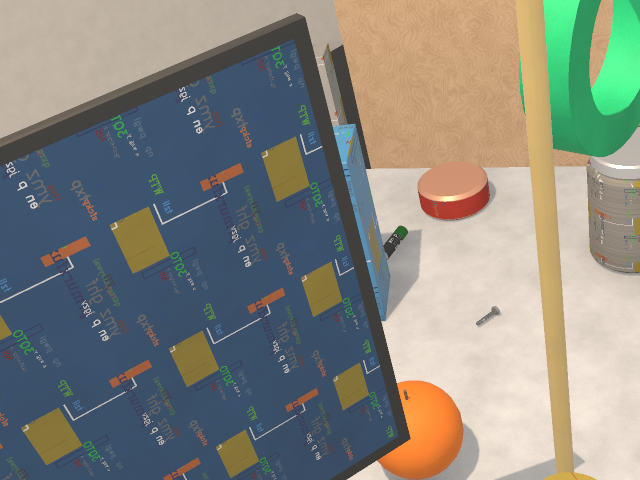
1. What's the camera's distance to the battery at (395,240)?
~89.8 centimeters
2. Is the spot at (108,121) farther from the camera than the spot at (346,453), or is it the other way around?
The spot at (346,453)
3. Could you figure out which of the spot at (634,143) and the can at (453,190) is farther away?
The can at (453,190)
